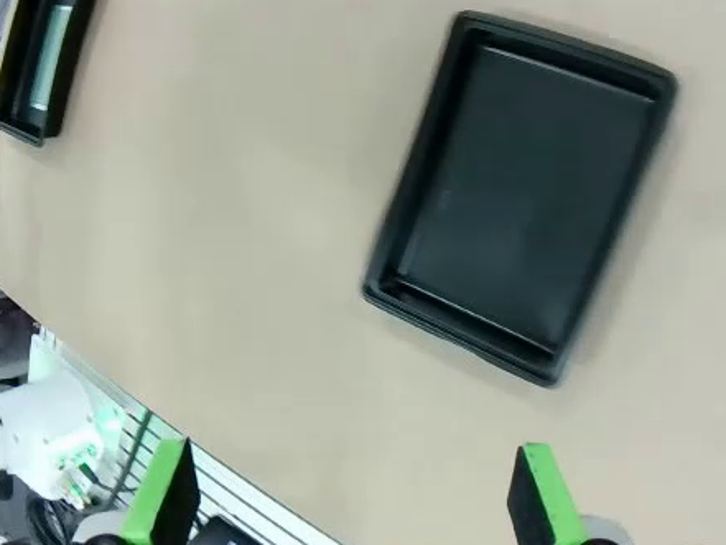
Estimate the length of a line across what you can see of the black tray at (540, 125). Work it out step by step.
True size ≈ 13.0 cm
Edge pixels: (410, 157), (616, 231)
Size in pixels = √((616 − 410)² + (231 − 157)²) = 219 px
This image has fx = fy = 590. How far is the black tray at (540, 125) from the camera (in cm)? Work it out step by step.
Depth = focal length × true size ÷ size in pixels = 590 × 13.0 ÷ 219 = 35.0 cm
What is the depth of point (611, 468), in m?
0.34
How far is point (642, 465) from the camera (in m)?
0.33
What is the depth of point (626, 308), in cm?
32.5
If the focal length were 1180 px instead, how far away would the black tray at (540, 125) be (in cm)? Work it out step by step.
Depth = focal length × true size ÷ size in pixels = 1180 × 13.0 ÷ 219 = 70.0 cm
